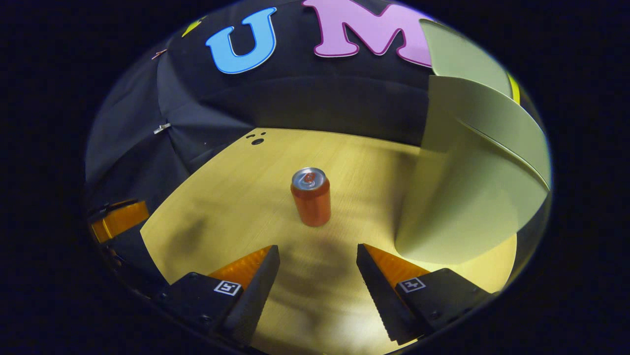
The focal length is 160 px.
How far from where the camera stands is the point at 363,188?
1.183 ft

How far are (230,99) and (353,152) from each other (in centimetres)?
58.8

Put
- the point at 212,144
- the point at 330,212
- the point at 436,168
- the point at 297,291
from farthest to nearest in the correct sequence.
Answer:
the point at 212,144 > the point at 330,212 > the point at 297,291 > the point at 436,168

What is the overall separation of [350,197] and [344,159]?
158 mm

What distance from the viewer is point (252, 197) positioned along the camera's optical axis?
38.5 cm

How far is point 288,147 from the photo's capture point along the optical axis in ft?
1.800

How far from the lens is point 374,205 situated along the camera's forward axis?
0.318 meters

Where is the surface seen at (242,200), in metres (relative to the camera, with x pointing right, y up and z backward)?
(-0.188, -0.054, -0.380)

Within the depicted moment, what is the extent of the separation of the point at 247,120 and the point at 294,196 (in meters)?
0.627

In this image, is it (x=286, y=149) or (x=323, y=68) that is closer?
(x=323, y=68)

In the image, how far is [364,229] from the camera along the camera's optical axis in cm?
28.2

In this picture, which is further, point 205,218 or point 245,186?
point 245,186

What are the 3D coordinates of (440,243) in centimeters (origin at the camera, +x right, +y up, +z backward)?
(17.2, -9.5, -14.8)

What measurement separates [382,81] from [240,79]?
1.590 ft

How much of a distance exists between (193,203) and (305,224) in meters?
0.376

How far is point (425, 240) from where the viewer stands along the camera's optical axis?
16.1 centimetres

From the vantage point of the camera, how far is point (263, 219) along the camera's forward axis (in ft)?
1.085

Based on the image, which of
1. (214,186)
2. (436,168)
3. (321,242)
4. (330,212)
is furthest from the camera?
(214,186)

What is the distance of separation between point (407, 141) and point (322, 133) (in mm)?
322

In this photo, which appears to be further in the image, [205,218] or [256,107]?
[256,107]

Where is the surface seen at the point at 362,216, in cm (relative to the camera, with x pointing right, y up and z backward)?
(9.6, -7.8, -30.4)

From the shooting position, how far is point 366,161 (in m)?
0.431

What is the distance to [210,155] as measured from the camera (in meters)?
0.803
